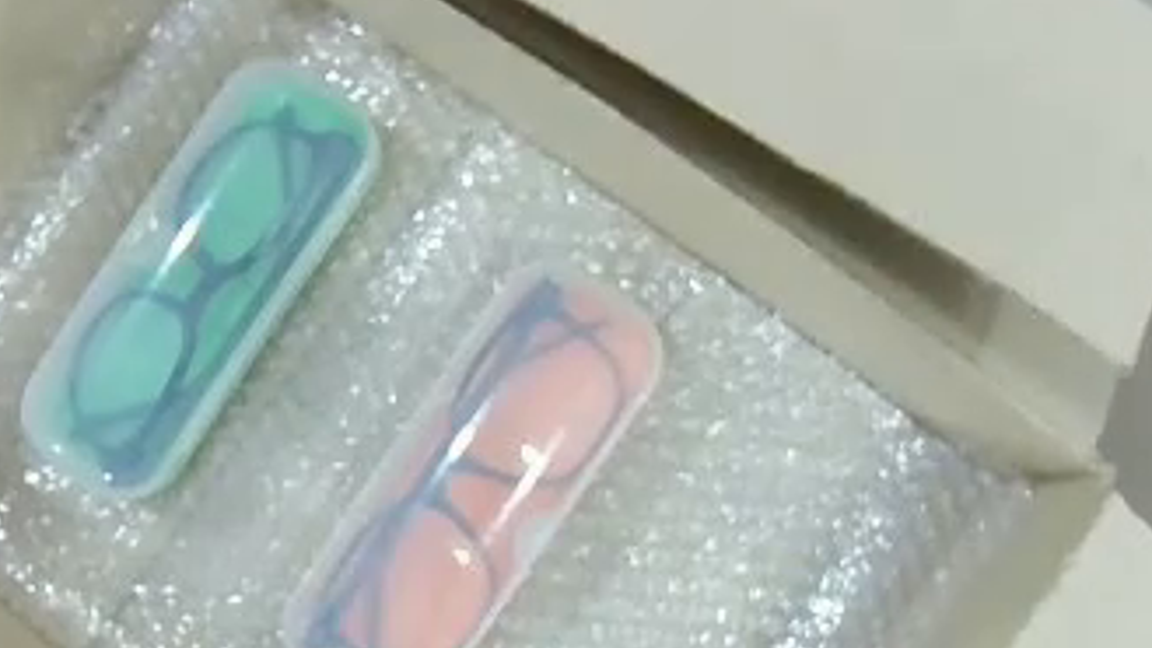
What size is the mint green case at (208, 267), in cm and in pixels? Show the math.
Physical span ≈ 16.4 cm
Endpoints: (71, 473), (328, 89)
Span in the image = √((328 − 71)² + (473 − 89)²) = 462 px
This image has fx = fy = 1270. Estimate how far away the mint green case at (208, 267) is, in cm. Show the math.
Distance = focal length × physical span ÷ span in the image = 1270 × 16.4 ÷ 462 = 45.1 cm
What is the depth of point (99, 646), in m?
0.45
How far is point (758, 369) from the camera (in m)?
0.44
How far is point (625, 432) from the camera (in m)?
0.44
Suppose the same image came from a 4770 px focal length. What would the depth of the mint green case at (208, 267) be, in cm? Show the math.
Distance = focal length × physical span ÷ span in the image = 4770 × 16.4 ÷ 462 = 169.3 cm
